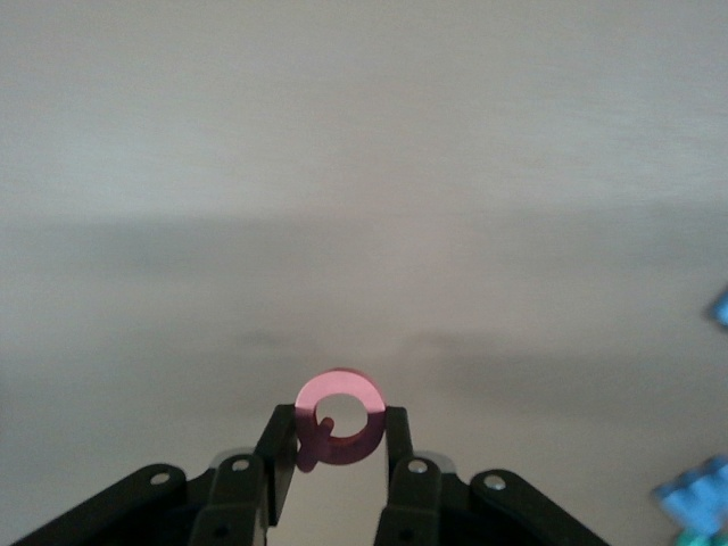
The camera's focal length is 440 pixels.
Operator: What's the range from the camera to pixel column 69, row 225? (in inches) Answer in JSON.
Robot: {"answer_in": 9.5}
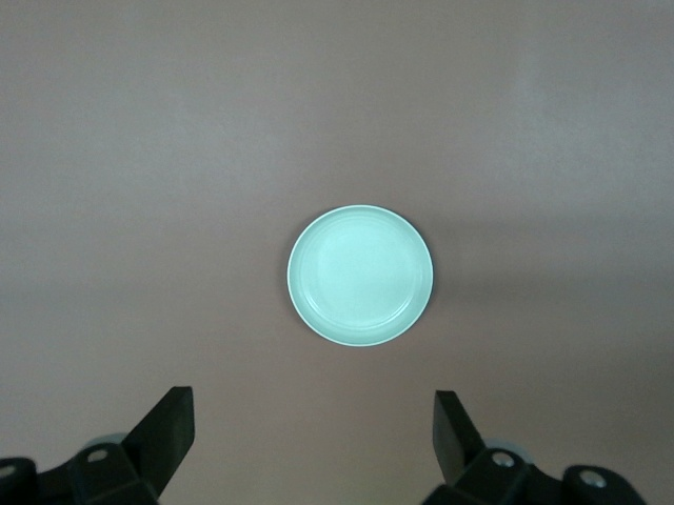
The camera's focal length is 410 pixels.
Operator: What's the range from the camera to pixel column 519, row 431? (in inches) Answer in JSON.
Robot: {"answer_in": 24.9}
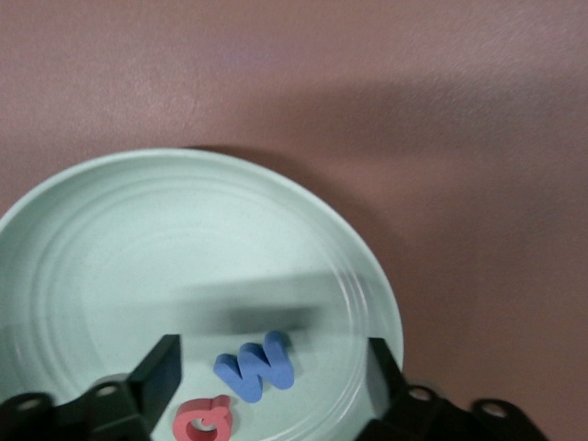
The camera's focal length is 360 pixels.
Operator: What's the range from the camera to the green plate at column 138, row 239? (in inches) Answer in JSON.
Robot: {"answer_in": 6.8}
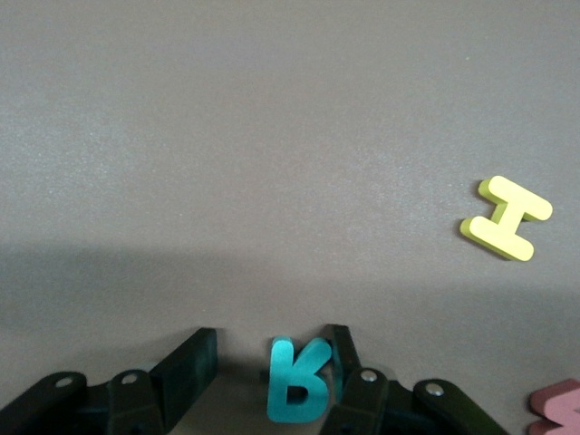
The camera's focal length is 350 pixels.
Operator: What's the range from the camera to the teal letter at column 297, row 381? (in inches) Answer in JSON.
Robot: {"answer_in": 5.5}
